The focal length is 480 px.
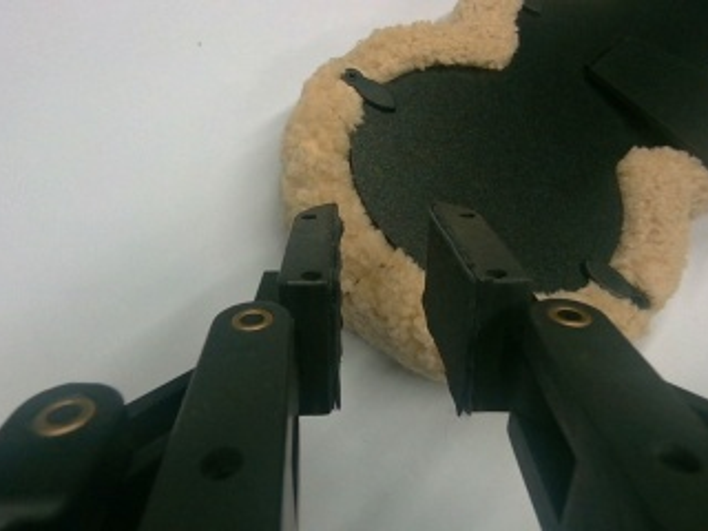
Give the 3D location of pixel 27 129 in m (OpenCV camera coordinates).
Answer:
(-0.109, -0.045, 0.158)

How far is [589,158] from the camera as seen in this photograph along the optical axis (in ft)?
0.532

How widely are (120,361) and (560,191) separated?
0.466 ft

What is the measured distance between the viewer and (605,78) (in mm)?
178

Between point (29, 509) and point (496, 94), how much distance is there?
0.169 m

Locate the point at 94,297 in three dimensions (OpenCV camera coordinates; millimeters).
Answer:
(-75, 9, 137)

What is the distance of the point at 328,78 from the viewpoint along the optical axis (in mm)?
156

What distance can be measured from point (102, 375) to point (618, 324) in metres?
0.141

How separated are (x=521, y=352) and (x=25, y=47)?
19.9 cm

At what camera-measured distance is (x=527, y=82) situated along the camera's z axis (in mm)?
173

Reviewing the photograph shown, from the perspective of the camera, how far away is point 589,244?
0.477ft

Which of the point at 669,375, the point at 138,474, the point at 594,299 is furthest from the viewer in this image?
the point at 669,375

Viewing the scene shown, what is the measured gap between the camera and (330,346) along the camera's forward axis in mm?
82

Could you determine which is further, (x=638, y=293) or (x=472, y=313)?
(x=638, y=293)

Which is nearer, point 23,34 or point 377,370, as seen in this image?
point 377,370

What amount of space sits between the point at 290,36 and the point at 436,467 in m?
0.173

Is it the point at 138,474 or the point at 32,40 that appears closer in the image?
the point at 138,474

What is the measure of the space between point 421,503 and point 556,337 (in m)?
0.079

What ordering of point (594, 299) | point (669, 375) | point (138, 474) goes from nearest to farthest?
point (138, 474) → point (594, 299) → point (669, 375)

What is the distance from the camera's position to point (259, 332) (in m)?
0.072

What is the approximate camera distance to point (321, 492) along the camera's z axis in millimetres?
125

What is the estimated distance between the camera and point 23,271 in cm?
13.7

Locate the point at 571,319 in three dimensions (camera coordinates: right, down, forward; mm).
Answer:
(35, 9, 77)
